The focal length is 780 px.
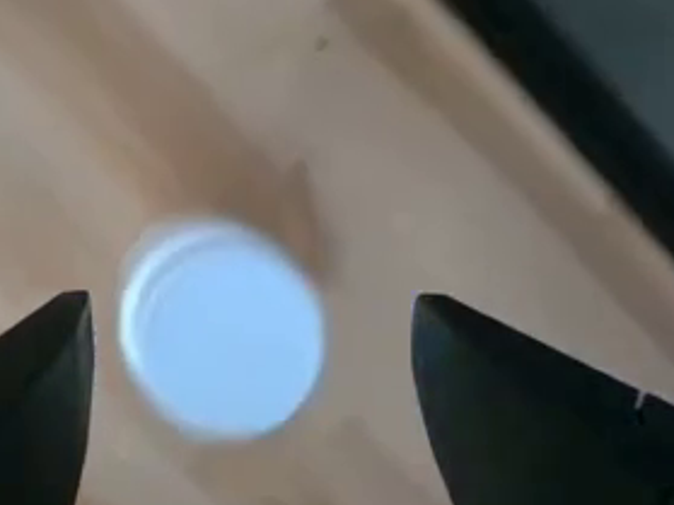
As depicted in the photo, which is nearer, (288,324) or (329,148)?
(288,324)

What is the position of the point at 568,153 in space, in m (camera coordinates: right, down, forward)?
(0.068, -0.030, 0.250)

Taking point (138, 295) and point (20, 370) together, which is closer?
point (20, 370)

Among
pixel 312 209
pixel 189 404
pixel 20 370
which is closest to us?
pixel 20 370

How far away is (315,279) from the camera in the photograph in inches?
9.05

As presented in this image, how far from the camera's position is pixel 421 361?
0.108 m

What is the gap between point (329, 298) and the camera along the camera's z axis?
0.762 feet

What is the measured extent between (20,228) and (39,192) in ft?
0.037

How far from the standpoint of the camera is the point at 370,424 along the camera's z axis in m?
0.240

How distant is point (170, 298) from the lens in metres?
0.151

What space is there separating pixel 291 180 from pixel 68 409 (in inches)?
5.70

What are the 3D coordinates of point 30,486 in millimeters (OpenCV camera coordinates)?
(-30, 23, 74)

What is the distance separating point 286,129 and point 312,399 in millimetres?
79

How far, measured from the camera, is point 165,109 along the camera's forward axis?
0.696ft

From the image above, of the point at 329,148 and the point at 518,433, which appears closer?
the point at 518,433

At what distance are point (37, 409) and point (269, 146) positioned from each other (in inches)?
6.12

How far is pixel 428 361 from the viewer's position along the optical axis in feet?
0.347

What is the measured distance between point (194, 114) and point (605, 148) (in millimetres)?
123

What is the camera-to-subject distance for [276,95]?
8.75 inches

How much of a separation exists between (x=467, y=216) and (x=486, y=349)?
155 millimetres

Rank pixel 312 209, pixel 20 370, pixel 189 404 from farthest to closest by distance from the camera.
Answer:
pixel 312 209
pixel 189 404
pixel 20 370

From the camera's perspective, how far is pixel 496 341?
94mm

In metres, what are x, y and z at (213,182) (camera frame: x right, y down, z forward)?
(-0.035, -0.020, 0.218)
